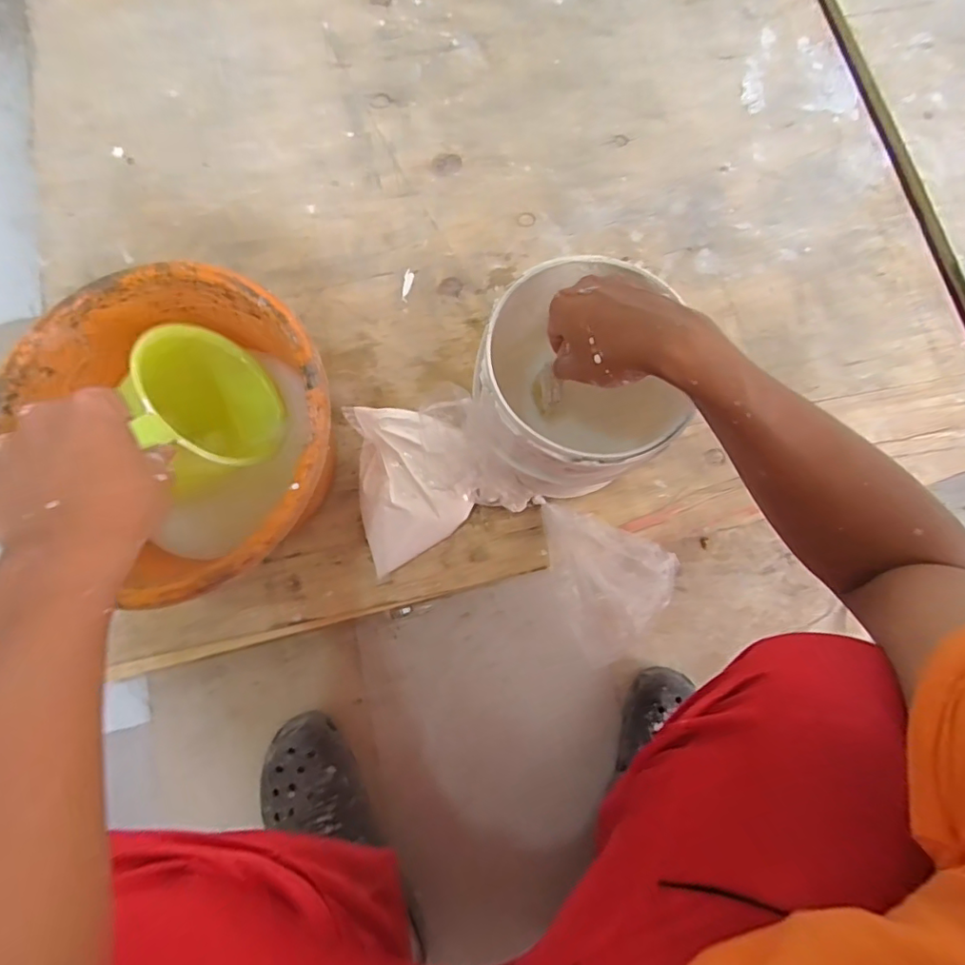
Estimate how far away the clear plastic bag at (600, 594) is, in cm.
55.9
